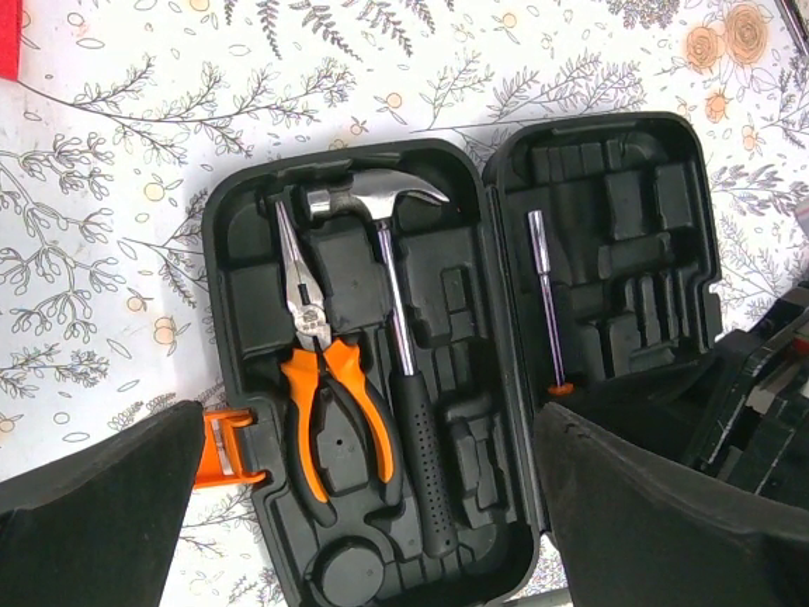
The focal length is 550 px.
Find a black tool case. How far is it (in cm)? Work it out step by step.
Location: (615, 181)
Edges: (443, 141), (512, 592)
Apparent span = √((512 - 443)² + (592 - 141)²) = 456 px
True span ≈ 24.9 cm
Distance from the camera = focal length · true span / apparent span = 550 · 24.9 / 456 = 30.0 cm
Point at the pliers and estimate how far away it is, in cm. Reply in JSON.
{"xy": [318, 350], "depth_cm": 27.1}
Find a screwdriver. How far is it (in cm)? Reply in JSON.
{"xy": [562, 387], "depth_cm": 31.4}
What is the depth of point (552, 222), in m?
0.316
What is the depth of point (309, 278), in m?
0.266
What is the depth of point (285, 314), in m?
0.260
